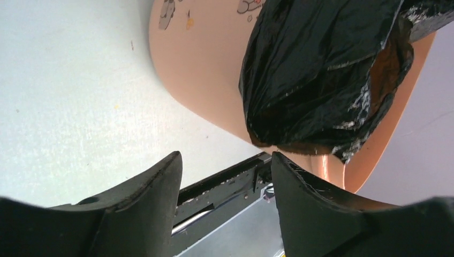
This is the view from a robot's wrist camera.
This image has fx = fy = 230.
(1) How far forward until the jaws are level with the black trash bag at pixel x=328, y=60? Round it.
Solution: 0.01 m
(2) Tell me the sideways distance I'd have to cover to line up with the black trash bag at pixel x=328, y=60. Round it.
Solution: right by 0.05 m
